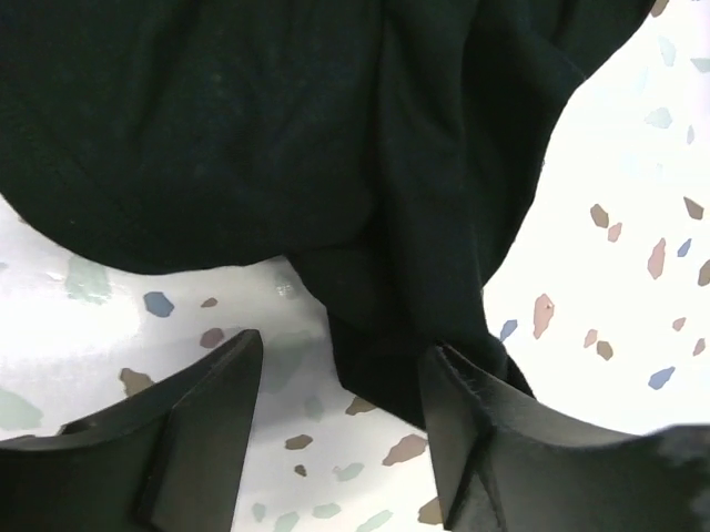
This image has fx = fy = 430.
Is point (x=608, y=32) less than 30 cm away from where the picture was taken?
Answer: Yes.
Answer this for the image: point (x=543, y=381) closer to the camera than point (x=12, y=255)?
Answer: No.
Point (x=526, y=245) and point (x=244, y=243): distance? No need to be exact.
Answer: Approx. 12 cm.
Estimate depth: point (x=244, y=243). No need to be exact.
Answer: Approx. 14 cm.
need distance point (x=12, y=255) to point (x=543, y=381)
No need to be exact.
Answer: Approx. 21 cm.
